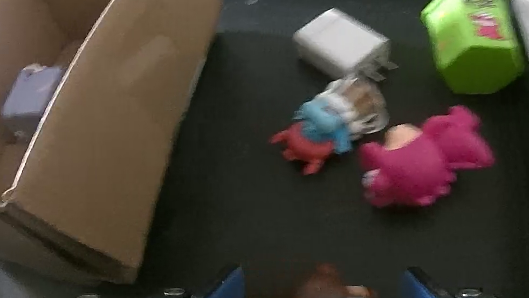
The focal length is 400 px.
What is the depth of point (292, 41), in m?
0.260
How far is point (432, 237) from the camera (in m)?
0.185
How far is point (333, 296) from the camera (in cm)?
15.1
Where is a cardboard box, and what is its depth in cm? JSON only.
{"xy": [63, 204], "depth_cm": 12.7}
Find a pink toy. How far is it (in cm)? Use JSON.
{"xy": [411, 170], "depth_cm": 17.8}
